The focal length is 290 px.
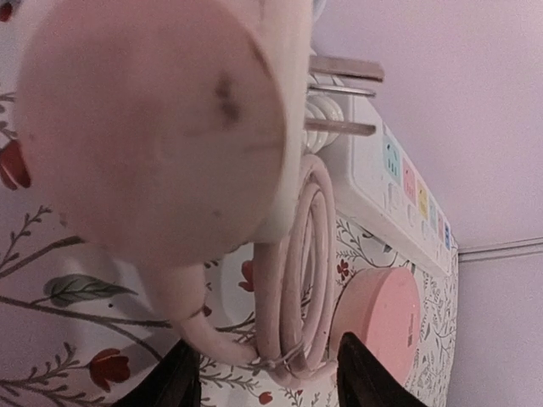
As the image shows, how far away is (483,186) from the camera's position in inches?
13.31

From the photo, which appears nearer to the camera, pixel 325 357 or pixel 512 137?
pixel 325 357

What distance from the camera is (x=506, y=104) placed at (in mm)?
204

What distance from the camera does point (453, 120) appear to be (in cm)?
24.7

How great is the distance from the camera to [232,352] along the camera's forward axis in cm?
6.8

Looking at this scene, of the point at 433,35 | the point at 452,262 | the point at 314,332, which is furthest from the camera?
the point at 452,262

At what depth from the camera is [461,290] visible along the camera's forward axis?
22.77 inches

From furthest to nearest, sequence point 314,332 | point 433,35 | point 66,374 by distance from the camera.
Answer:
point 433,35 > point 314,332 > point 66,374

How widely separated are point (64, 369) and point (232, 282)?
77 millimetres

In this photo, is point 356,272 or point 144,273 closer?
point 144,273

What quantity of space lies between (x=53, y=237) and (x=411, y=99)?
281mm

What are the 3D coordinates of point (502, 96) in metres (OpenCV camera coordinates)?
(0.219, -0.097, 0.198)

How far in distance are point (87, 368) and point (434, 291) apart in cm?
43.1

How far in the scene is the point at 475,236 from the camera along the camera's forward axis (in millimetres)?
512

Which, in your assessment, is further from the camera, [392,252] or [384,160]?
[392,252]

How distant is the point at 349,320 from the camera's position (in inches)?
6.28

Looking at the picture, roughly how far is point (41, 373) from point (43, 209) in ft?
0.17

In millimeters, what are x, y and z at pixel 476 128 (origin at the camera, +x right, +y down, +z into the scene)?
(220, -75, 247)

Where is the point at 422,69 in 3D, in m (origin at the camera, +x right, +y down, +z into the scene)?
(0.130, -0.109, 0.205)

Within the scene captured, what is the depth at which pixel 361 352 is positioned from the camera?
0.07m

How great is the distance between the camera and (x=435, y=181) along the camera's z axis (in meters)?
0.36

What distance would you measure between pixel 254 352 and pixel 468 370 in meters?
0.70

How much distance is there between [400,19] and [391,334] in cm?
22.1
